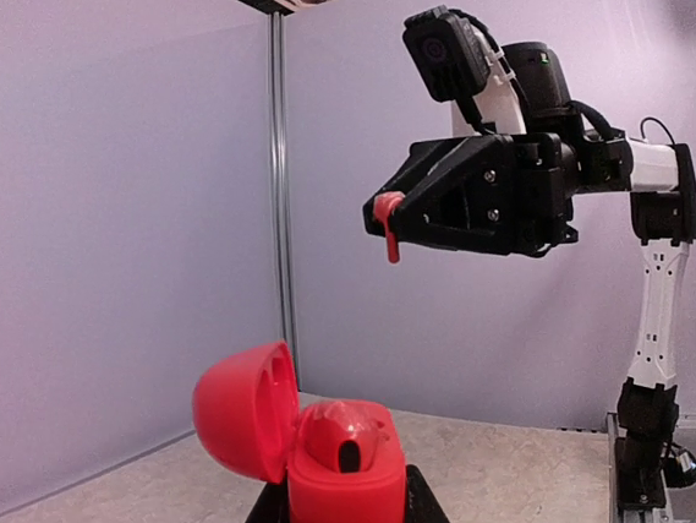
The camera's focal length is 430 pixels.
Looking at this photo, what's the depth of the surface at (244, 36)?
Roughly 91.0cm from the viewpoint.

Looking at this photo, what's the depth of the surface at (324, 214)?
Roughly 97.8cm from the viewpoint.

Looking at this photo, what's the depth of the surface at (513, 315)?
Roughly 78.8cm from the viewpoint.

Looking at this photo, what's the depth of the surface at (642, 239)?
Roughly 45.8cm from the viewpoint.

